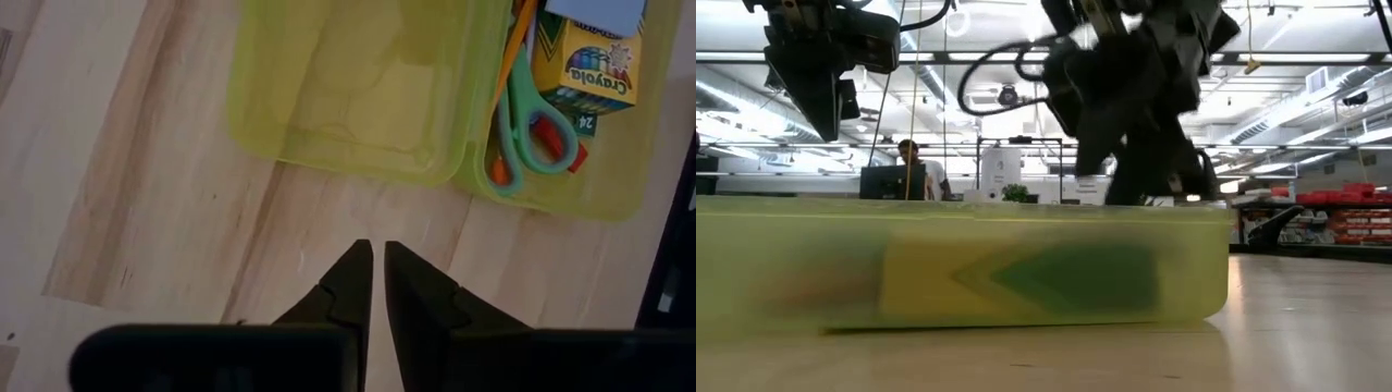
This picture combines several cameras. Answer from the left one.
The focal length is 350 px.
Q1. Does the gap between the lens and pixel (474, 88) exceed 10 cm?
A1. yes

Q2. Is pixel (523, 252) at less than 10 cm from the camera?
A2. no

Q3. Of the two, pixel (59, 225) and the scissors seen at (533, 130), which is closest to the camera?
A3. pixel (59, 225)

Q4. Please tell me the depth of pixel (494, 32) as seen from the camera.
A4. 20.4 cm

